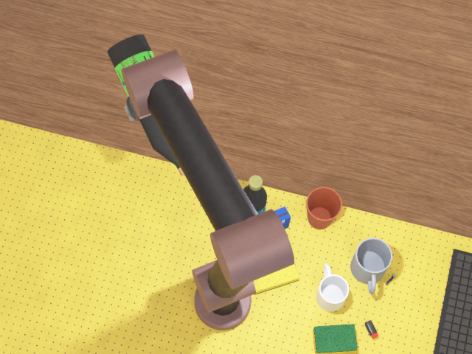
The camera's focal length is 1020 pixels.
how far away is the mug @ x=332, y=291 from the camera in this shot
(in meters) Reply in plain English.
Relative to the camera, the mug @ x=332, y=291 sits at a depth of 2.37 metres.
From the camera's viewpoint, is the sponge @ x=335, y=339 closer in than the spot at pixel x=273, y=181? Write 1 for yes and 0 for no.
1
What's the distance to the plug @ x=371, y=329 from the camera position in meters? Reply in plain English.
The scene depth at the plug @ x=371, y=329 is 2.33 metres.
